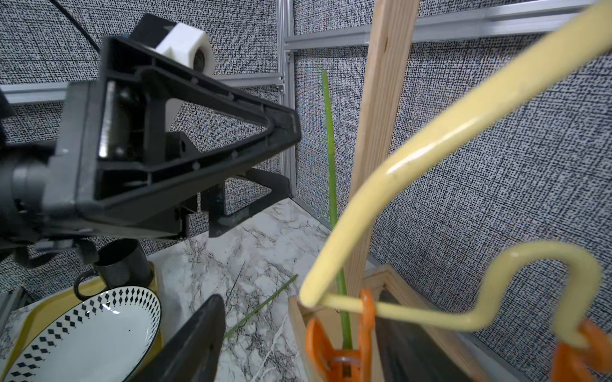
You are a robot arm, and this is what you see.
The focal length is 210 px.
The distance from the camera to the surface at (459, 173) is 37.5 cm.
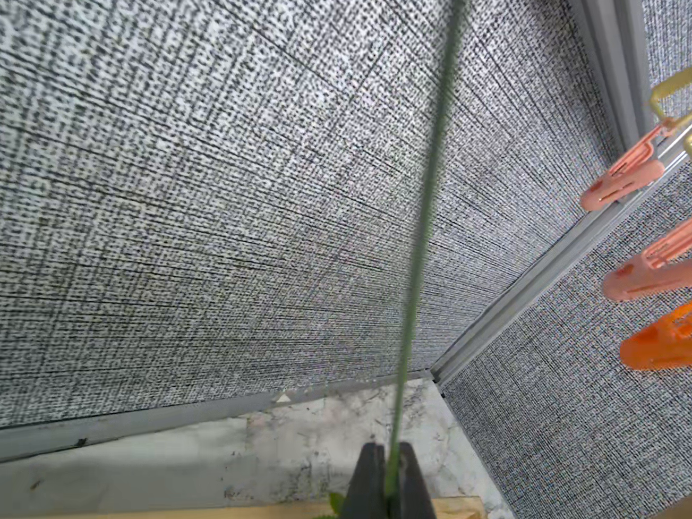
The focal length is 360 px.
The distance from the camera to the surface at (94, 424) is 31.9 cm.
